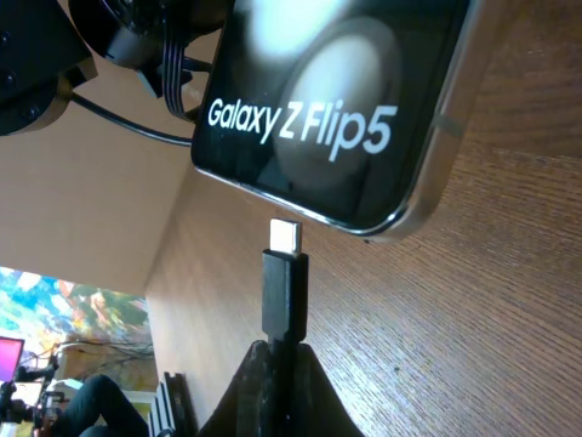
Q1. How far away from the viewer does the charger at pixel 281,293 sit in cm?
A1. 8.5 cm

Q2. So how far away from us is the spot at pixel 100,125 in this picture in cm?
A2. 63.8 cm

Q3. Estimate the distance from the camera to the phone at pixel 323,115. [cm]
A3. 6.4 cm

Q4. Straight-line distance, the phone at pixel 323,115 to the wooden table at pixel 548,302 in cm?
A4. 13.2 cm

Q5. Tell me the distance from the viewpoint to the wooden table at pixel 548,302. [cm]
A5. 14.6 cm

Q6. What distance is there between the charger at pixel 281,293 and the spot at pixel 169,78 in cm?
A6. 11.2 cm

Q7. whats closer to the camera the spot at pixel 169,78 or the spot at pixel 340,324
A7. the spot at pixel 169,78

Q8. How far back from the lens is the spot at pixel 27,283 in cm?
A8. 198.2 cm

